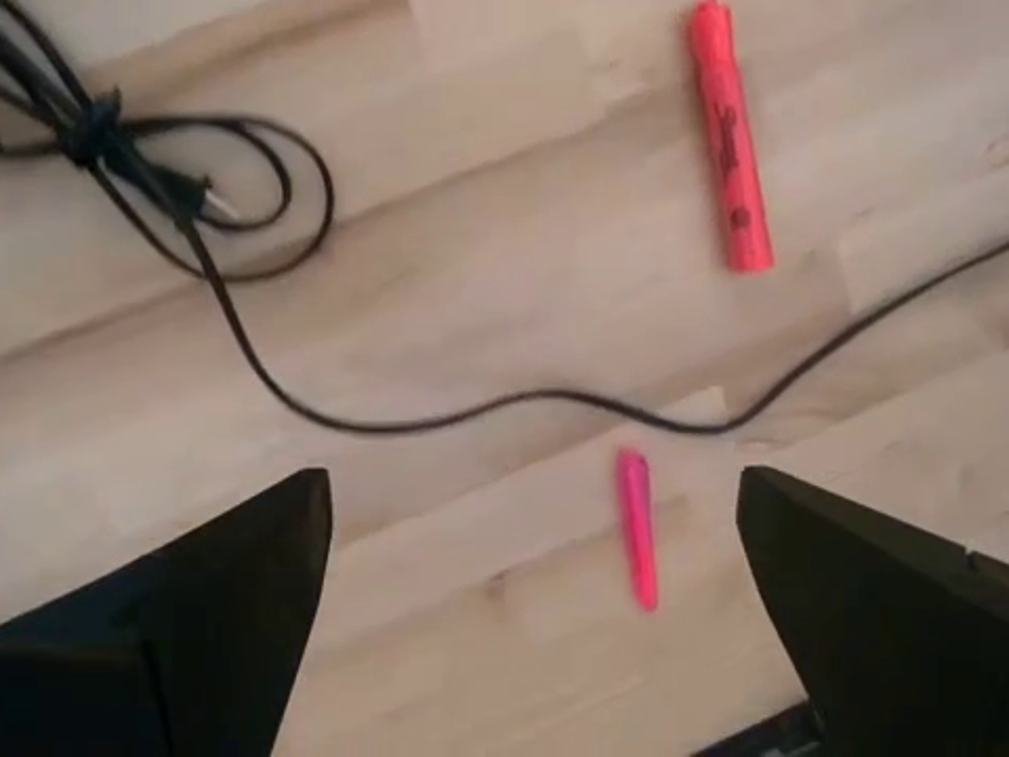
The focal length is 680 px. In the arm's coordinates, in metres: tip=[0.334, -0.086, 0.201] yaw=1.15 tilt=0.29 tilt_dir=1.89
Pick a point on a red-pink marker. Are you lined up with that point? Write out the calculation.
Red-pink marker: at (635, 480)
Where the gripper would land: (405, 358)
Error right in the picture: about 0.111 m
Error up in the picture: about -0.063 m
Picture right, in the arm's axes = (cos(yaw), sin(yaw)) = (cos(1.15), sin(1.15)) = (0.408, 0.913)
Picture up, in the arm's axes = (-sin(yaw), cos(yaw)) = (-0.913, 0.408)
Move = error right * picture right + error up * picture up = 0.111 * (0.408, 0.913) + (-0.063) * (-0.913, 0.408) = (0.103, 0.076) m
Goal = tip + move = (0.334, -0.086) + (0.103, 0.076) = (0.437, -0.010) m
Distance to move = sqrt(0.103^2 + 0.076^2) = 0.128 m
Lined up (within 0.02 m)? 0.128 >= 0.02, so no
